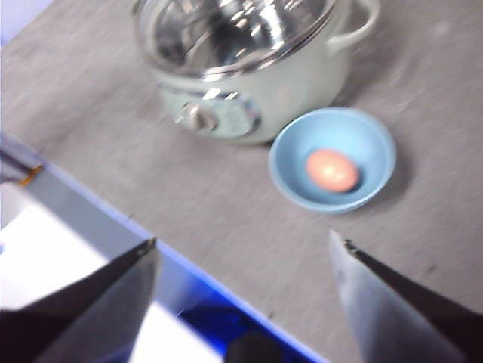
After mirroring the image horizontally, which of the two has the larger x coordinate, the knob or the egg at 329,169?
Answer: the knob
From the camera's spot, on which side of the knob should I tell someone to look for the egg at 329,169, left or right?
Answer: right
